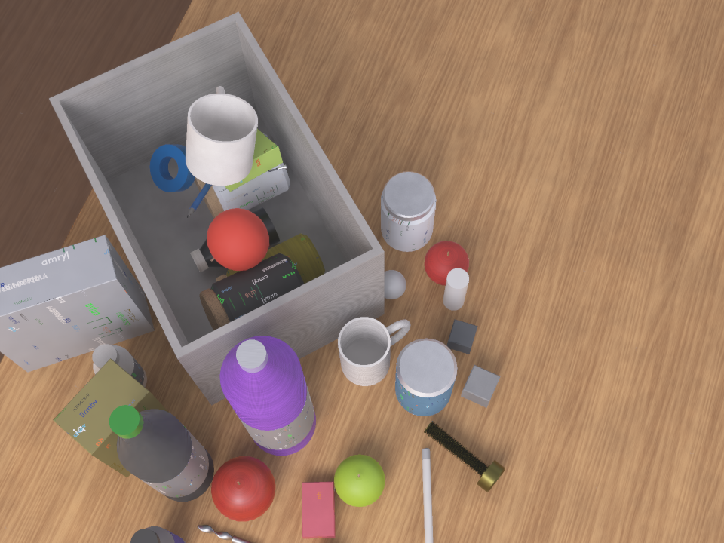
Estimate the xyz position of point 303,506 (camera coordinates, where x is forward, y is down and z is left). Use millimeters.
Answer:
(1164, 291, 72)

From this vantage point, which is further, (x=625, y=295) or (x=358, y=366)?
(x=625, y=295)

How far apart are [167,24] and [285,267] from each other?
1.61 meters

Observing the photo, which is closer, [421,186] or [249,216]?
[249,216]

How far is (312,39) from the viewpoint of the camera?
1.44 m

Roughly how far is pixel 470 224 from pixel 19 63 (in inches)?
66.29

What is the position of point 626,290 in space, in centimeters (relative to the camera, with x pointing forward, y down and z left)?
(128.2, 2.6, -36.0)

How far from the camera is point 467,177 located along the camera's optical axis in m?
1.35

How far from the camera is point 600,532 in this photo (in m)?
1.17

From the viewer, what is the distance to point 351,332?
3.979 feet

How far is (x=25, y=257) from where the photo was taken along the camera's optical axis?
2316 mm

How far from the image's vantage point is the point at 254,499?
1125mm

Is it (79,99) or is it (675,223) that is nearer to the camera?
(79,99)

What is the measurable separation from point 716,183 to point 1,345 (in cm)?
98.8

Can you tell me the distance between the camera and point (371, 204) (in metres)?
1.34

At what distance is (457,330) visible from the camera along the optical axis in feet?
4.04

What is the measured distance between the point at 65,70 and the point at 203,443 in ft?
5.29
